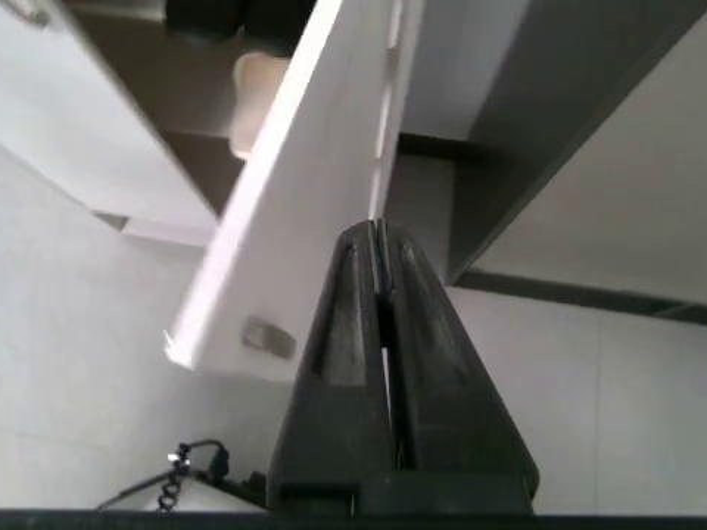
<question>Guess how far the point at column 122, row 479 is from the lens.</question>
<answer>85.8 cm.</answer>
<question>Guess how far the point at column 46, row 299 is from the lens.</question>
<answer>91.5 cm.</answer>
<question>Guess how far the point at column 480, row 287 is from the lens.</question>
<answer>92.5 cm.</answer>
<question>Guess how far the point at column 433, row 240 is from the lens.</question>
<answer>102.7 cm.</answer>
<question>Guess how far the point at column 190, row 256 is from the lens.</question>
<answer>94.0 cm.</answer>
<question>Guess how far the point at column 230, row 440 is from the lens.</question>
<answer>86.9 cm.</answer>
